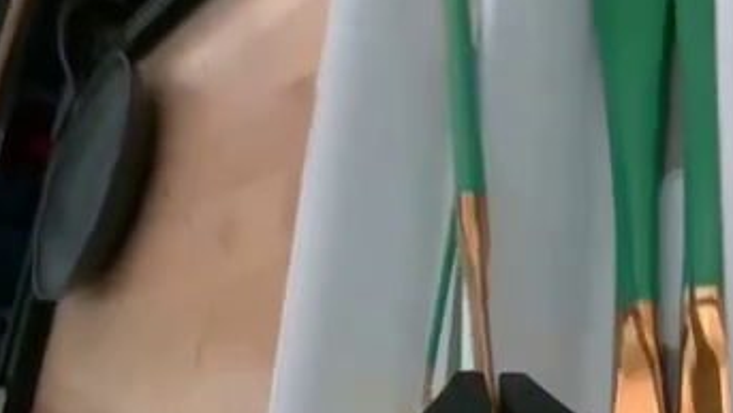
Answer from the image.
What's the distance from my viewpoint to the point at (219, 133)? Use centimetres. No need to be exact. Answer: The depth is 42 centimetres.
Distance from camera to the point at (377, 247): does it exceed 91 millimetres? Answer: Yes
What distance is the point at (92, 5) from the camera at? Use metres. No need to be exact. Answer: 3.06 metres.
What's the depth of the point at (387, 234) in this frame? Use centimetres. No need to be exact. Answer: It's about 20 centimetres away.
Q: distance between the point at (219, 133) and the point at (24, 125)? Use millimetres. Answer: I'd say 3155 millimetres.
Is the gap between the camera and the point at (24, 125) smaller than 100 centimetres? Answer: No
